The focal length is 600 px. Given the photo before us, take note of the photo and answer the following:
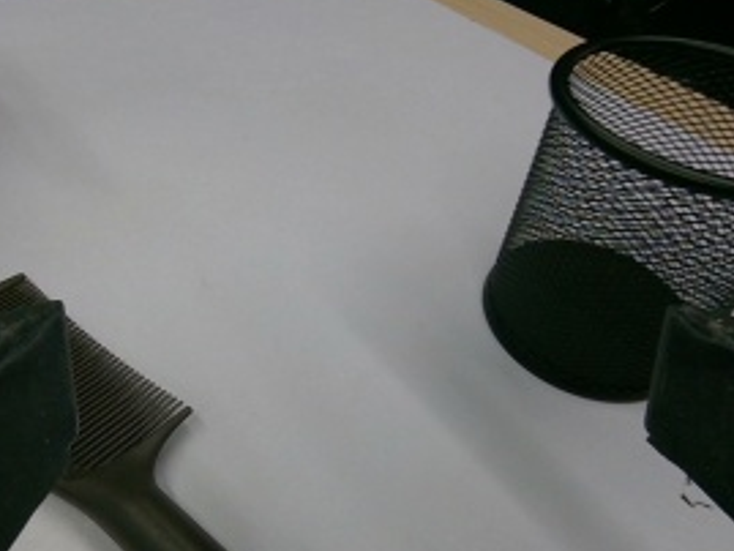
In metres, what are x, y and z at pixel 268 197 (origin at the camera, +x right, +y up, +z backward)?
(-0.049, 0.038, -0.291)

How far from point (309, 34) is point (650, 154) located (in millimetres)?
318

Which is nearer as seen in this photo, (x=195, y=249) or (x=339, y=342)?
(x=339, y=342)

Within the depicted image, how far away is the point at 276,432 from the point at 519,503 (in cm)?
8.3

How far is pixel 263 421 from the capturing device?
20.4cm

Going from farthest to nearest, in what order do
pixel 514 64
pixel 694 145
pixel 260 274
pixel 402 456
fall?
1. pixel 514 64
2. pixel 260 274
3. pixel 694 145
4. pixel 402 456

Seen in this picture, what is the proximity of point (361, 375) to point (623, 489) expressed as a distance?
95 mm

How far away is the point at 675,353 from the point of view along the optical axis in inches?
3.37

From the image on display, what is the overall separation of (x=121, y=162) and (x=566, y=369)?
23.3cm

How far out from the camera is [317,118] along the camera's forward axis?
13.60 inches

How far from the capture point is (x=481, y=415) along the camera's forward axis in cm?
21.6

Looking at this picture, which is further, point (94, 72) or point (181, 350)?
point (94, 72)

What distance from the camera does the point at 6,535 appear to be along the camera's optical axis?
0.064 metres

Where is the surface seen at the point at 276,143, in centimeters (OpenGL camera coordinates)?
(-5.0, 7.3, -32.4)

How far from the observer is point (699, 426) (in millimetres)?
83

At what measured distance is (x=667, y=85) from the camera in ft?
0.701

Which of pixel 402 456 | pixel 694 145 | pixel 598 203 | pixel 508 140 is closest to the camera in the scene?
pixel 598 203

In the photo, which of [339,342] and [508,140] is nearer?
[339,342]

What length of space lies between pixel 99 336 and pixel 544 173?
17.2 cm

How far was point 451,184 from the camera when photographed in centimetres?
31.3

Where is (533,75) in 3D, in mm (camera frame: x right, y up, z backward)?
(109, 133, -407)

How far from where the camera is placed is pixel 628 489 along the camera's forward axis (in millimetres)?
203

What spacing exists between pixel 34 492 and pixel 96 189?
9.49 inches
